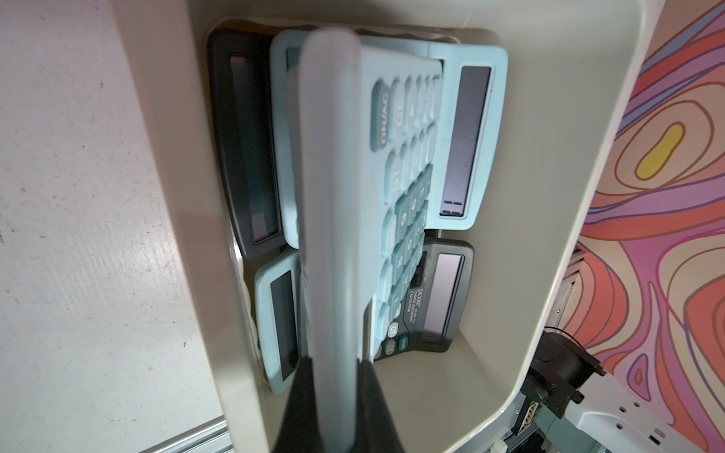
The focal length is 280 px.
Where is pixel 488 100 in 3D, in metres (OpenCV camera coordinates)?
(0.083, -0.078, 0.185)

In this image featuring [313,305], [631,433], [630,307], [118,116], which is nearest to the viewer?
[313,305]

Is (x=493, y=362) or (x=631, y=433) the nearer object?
(x=493, y=362)

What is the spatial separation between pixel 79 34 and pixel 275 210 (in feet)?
0.425

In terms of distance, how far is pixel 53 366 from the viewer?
19.1 centimetres

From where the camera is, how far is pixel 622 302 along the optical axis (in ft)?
1.900

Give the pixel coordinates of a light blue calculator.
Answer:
(341, 188)

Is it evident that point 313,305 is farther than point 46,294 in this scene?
No

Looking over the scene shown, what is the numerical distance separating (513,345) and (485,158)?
16.1cm

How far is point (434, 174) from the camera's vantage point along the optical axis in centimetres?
20.4

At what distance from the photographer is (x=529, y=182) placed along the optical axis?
0.717 ft

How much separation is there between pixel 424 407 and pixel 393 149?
0.769ft

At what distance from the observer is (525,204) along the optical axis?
0.226 meters

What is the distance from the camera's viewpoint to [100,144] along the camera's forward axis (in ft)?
0.518

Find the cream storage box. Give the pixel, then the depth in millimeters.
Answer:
(537,188), 215 millimeters

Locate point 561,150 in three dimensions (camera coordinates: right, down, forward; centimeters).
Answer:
(13.6, -4.9, 19.6)

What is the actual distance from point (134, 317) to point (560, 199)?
1.056ft

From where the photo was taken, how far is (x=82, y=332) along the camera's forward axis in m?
0.192

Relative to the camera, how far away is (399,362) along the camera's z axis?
0.282 meters
